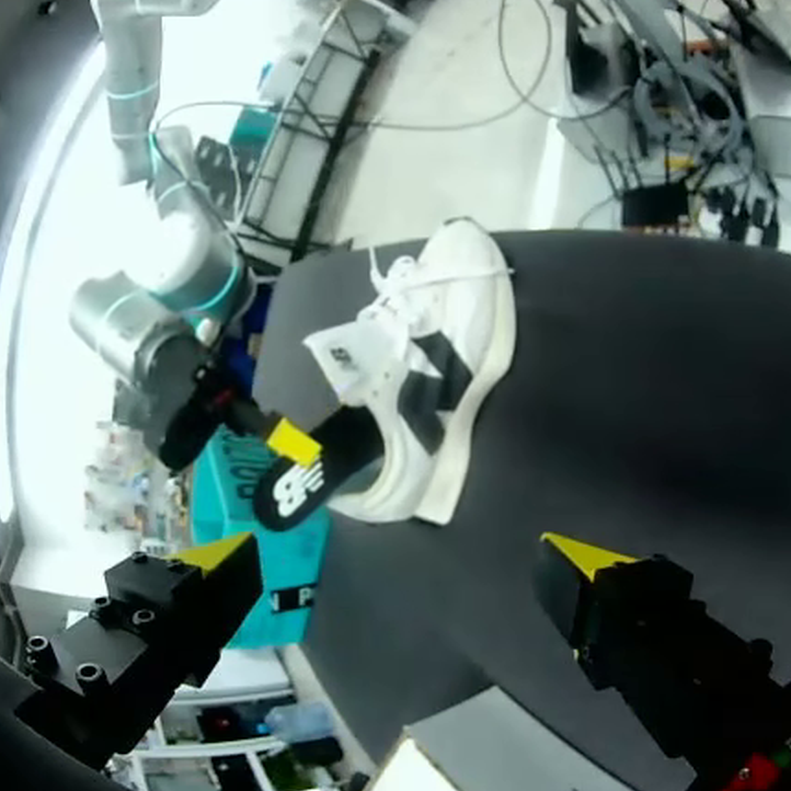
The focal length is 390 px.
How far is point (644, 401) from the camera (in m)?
0.223
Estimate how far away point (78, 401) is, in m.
2.382
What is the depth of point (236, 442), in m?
0.691
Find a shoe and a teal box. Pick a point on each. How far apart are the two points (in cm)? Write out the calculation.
Shoe: at (425, 352), depth ≈ 31.5 cm
Teal box: at (229, 468), depth ≈ 58.8 cm
Gap in the image plane ≈ 34.0 cm
Depth gap = 58.8 - 31.5 = 27.3 cm
Total distance = √(gap in the image plane² + depth gap²) = √(34.0² + 27.3²) = 43.6 cm
